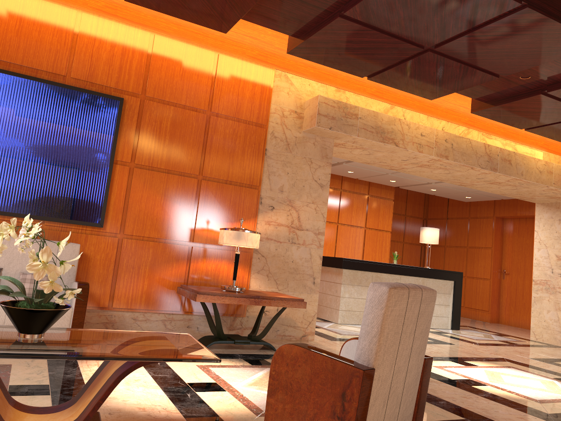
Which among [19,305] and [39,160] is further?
[39,160]

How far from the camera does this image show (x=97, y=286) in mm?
5208

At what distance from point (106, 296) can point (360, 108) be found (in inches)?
156

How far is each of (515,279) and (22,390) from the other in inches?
462

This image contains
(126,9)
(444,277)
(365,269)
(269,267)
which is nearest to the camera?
(126,9)

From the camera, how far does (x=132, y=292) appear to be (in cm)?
537

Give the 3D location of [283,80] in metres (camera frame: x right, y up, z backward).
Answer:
(0.04, 1.48, -6.48)

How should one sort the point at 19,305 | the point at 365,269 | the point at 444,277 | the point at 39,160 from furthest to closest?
the point at 444,277, the point at 365,269, the point at 39,160, the point at 19,305

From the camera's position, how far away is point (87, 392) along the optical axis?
2.54 m

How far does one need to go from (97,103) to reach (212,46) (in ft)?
5.27

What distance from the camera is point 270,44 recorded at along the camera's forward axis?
641 cm

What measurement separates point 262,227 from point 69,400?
3.72 metres

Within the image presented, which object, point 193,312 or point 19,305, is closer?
point 19,305

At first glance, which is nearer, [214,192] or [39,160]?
[39,160]

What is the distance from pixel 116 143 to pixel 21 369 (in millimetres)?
2601

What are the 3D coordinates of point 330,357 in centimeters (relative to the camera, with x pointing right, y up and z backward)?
(24, -80, -232)

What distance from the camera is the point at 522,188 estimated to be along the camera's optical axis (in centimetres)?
874

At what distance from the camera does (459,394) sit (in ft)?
14.2

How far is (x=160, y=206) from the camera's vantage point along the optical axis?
220 inches

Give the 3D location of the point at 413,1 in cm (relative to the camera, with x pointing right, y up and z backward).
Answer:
(113, 160, -411)

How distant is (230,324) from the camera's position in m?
5.91

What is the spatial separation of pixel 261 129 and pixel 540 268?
6.92 meters

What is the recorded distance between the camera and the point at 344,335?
7204mm
